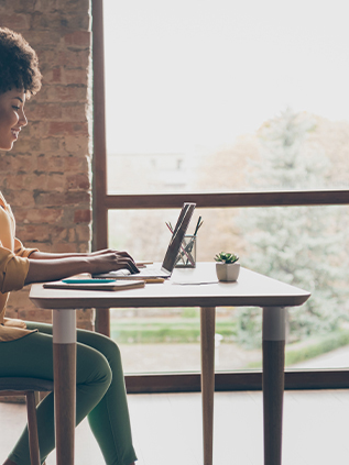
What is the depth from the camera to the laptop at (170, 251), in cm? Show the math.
Opposite edges: (101, 277), (195, 204)
Real span parallel to the image plane ~ 36.0 cm
Span in the image = sqrt((195 - 101)**2 + (277 - 204)**2) = 119 px
Focal length ~ 610 px
Distance = focal length * real span / span in the image = 610 * 36.0 / 119 = 184.5 cm
